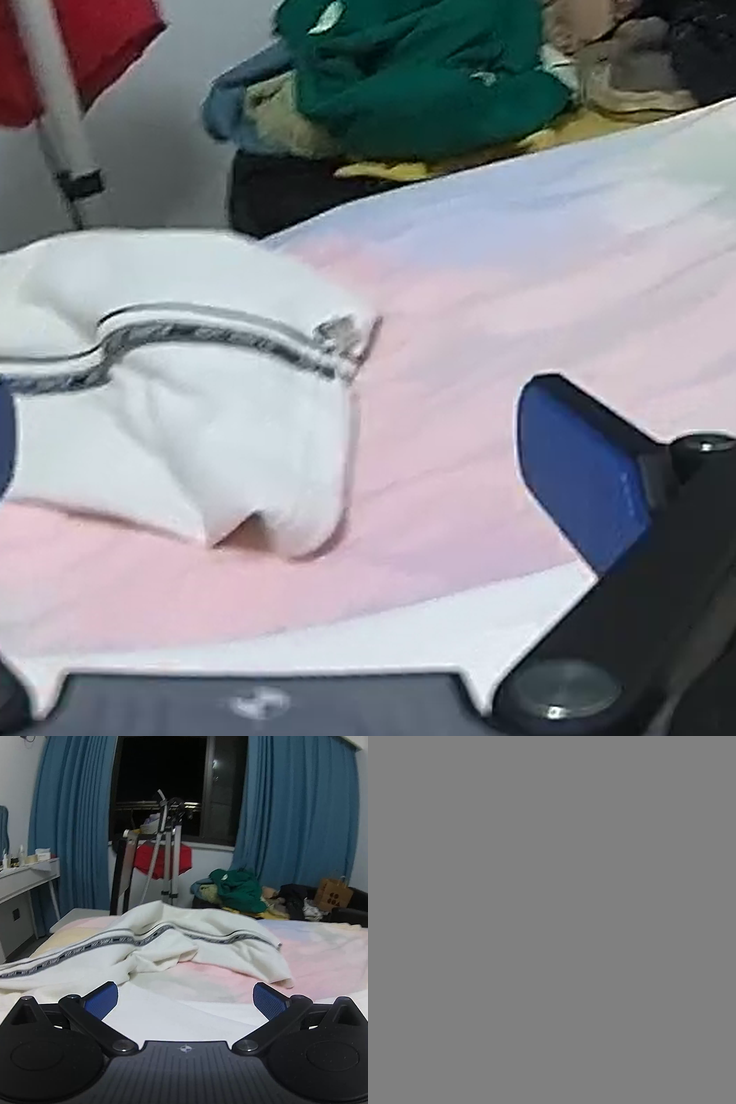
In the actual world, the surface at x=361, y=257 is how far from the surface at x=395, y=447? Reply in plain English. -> The estimated distance from the surface at x=395, y=447 to the surface at x=361, y=257 is 19.3 centimeters.
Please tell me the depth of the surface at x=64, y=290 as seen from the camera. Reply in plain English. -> Measured from the camera, the surface at x=64, y=290 is 64.4 centimeters away.
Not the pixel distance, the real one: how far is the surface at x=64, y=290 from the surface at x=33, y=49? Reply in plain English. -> A string stretched from the surface at x=64, y=290 to the surface at x=33, y=49 would measure 71.7 centimeters.
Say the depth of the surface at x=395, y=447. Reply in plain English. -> The range from the camera to the surface at x=395, y=447 is 51.3 centimeters.
